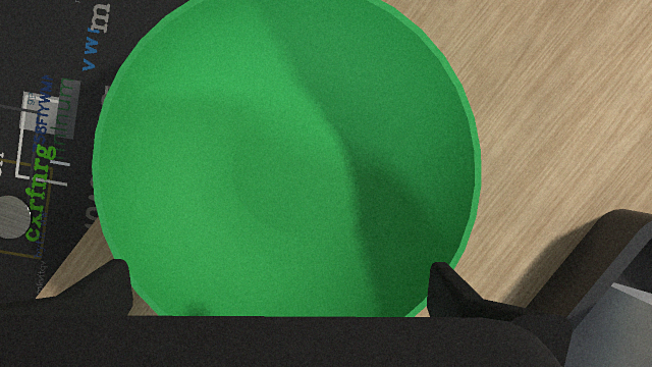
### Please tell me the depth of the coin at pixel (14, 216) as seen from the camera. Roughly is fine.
0.25 meters or so.

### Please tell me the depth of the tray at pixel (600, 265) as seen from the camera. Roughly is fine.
0.22 meters or so.

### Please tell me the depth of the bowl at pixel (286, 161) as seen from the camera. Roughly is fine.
0.24 meters or so.

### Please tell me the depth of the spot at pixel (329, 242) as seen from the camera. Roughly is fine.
0.24 meters or so.

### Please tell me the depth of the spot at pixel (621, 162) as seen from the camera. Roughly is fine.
0.25 meters or so.

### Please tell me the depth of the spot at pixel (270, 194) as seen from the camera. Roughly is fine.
0.24 meters or so.

